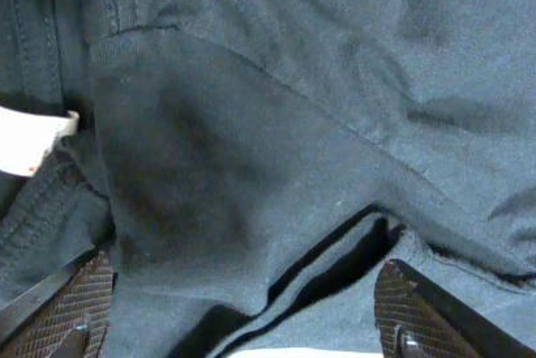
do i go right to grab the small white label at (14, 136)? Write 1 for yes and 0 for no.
0
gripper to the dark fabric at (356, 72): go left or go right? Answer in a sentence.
Relative to the end effector, the dark fabric at (356, 72) falls on the right.
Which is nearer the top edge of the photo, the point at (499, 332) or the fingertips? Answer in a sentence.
The fingertips are nearer the top of the photo than the point at (499, 332).
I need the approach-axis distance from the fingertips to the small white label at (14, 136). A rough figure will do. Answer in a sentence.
Along the gripper's pointing direction, the small white label at (14, 136) lies ahead of the fingertips by 6 cm.
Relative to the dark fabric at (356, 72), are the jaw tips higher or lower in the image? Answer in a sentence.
The jaw tips are lower in the image.
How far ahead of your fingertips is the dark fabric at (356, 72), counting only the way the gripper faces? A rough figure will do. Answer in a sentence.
Looking down the gripper's axis, the fingertips are behind the dark fabric at (356, 72) by 7 cm.
